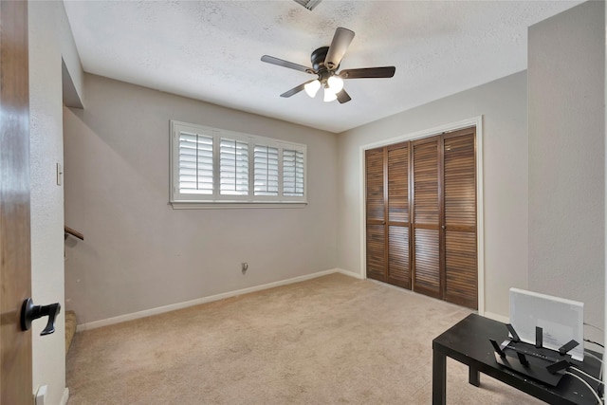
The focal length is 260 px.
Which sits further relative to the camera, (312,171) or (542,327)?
(312,171)

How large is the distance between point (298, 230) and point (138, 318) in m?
2.31

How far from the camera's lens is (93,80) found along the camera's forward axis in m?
2.57

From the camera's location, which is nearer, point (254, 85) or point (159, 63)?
point (159, 63)

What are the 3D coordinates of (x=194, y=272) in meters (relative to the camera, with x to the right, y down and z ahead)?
(-1.33, 0.86, 3.15)

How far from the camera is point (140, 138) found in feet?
9.30

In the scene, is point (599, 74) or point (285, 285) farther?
point (285, 285)

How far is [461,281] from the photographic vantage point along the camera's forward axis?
3037mm

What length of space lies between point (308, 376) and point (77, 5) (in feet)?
9.79

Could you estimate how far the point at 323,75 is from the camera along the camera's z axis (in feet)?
6.91

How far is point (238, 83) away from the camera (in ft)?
9.12

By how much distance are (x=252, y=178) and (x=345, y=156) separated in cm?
180

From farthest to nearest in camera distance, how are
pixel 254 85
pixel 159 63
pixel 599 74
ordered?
pixel 254 85 → pixel 159 63 → pixel 599 74

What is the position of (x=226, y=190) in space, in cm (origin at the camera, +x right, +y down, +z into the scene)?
(-101, -16, 337)

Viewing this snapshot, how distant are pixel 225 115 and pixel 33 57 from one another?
240 cm

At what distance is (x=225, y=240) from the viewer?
11.1ft

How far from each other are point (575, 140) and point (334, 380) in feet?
7.60

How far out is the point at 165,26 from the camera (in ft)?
6.25

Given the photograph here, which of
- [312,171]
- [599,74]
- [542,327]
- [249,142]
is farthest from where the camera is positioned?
[312,171]

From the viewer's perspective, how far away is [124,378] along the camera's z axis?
1.83 metres

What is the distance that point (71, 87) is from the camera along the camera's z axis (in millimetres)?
2113

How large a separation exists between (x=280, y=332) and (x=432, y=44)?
287 centimetres

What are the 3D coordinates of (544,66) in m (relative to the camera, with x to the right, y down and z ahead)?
(1.74, -0.98, 1.86)
